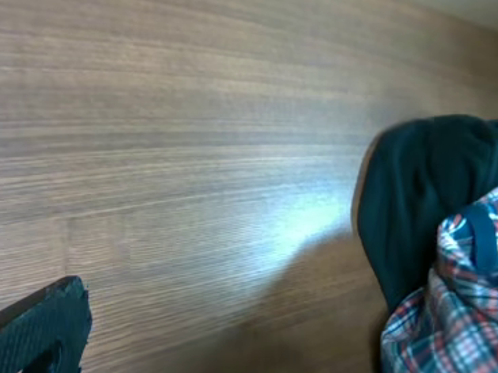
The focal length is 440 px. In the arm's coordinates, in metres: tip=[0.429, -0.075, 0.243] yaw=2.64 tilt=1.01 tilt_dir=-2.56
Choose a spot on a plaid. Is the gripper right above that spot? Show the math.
Plaid: at (447, 342)
Spot straight below the gripper: (61, 310)
Error right in the picture ≈ 0.292 m
Error up in the picture ≈ -0.019 m
Picture right, in the arm's axes = (cos(yaw), sin(yaw)) = (cos(2.64), sin(2.64)) = (-0.877, 0.481)
Picture up, in the arm's axes = (-sin(yaw), cos(yaw)) = (-0.481, -0.877)
Move = error right * picture right + error up * picture up = 0.292 * (-0.877, 0.481) + (-0.019) * (-0.481, -0.877) = (-0.247, 0.157) m
New position = tip + move = (0.429, -0.075) + (-0.247, 0.157) = (0.182, 0.082) m
Length of the move = sqrt((-0.247)^2 + 0.157^2) = 0.293 m
Lined up (within 0.02 m)? 0.293 >= 0.02, so no
